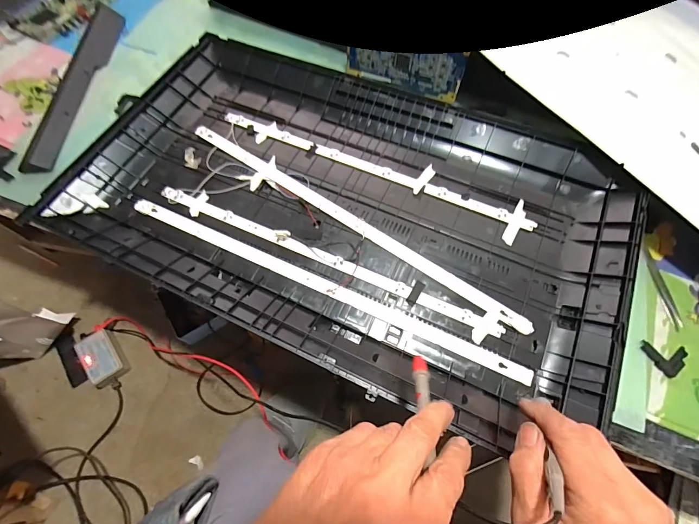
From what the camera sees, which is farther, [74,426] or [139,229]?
[74,426]

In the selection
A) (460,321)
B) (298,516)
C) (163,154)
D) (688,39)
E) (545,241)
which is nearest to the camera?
(298,516)

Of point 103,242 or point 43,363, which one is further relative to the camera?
point 43,363

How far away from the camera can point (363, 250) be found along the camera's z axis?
457mm

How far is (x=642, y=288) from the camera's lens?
18.21 inches

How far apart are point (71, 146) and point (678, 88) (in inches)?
36.60

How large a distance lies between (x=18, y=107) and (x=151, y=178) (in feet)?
0.94

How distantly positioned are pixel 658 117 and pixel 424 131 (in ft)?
1.07

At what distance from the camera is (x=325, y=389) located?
0.67 meters

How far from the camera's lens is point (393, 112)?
52.5 centimetres

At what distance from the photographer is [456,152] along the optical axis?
0.51 m

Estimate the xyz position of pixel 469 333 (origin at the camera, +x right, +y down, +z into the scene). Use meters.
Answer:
(0.142, 0.084, 0.407)

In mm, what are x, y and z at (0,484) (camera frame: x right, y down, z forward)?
(-556, 355, 548)

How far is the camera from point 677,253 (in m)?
0.49

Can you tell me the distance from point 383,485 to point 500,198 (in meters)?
0.42

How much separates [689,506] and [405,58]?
2.620 feet

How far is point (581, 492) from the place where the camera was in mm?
207

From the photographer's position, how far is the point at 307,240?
1.519ft

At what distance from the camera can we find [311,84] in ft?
1.83

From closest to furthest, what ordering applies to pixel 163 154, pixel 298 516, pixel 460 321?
pixel 298 516, pixel 460 321, pixel 163 154

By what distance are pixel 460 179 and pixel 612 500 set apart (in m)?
0.40

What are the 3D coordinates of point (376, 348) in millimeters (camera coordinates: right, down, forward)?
(31, 100, 397)

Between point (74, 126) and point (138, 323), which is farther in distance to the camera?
point (138, 323)
